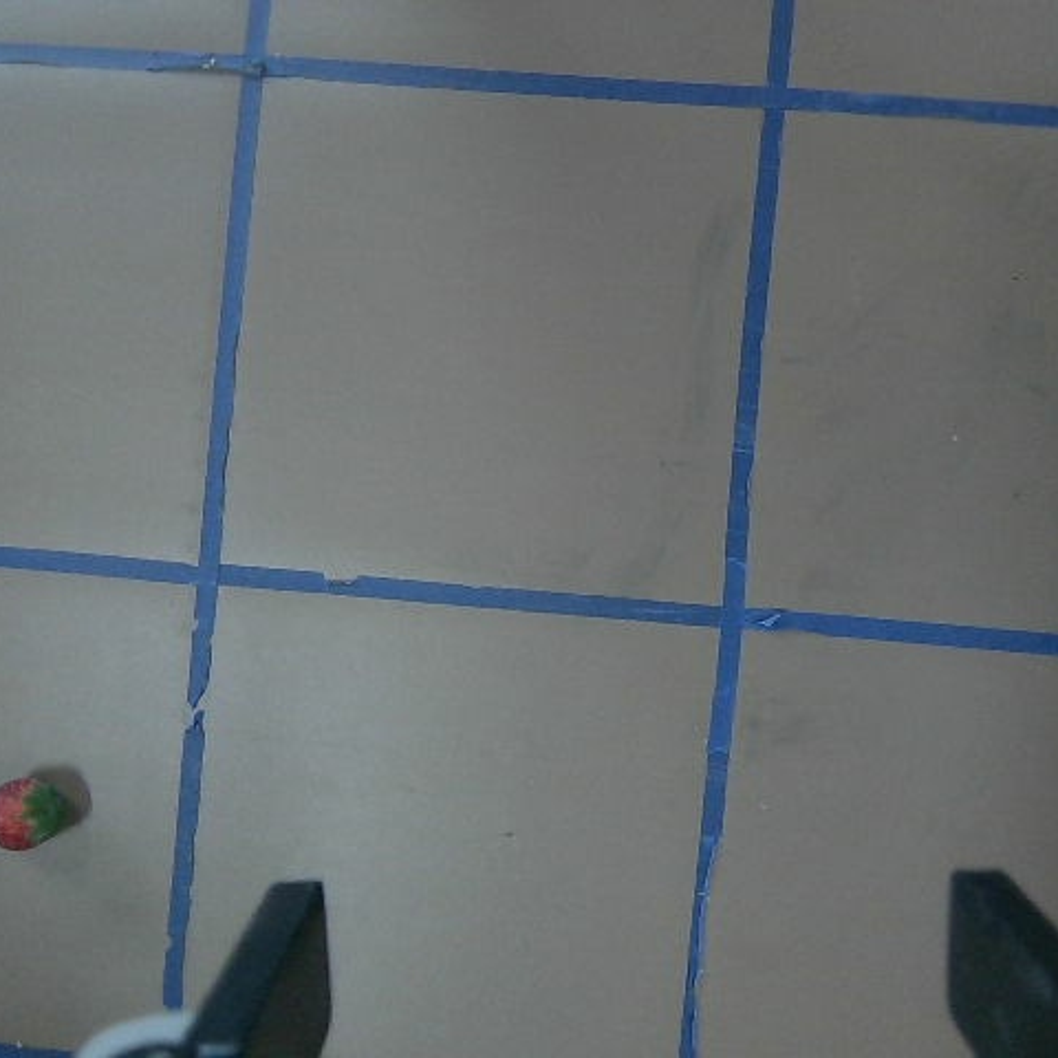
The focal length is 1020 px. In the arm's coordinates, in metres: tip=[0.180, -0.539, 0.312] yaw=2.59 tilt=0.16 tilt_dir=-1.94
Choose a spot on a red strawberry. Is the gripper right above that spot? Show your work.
Red strawberry: pixel (29, 810)
Going straight down, the gripper lands at: (611, 695)
Offset right in the image ≈ -0.261 m
Offset up in the image ≈ -0.043 m
Image right, in the arm's axes = (cos(yaw), sin(yaw)) = (cos(2.59), sin(2.59)) = (-0.852, 0.524)
Image up, in the arm's axes = (-sin(yaw), cos(yaw)) = (-0.524, -0.852)
Move = offset right × image right + offset up × image up = -0.261 × (-0.852, 0.524) + (-0.043) × (-0.524, -0.852) = (0.245, -0.100) m
Target = tip + move = (0.180, -0.539) + (0.245, -0.100) = (0.425, -0.639) m
Length of the move = √(0.245² + (-0.100)²) = 0.265 m
Lined up (within 0.02 m)? 0.265 ≥ 0.02, so no
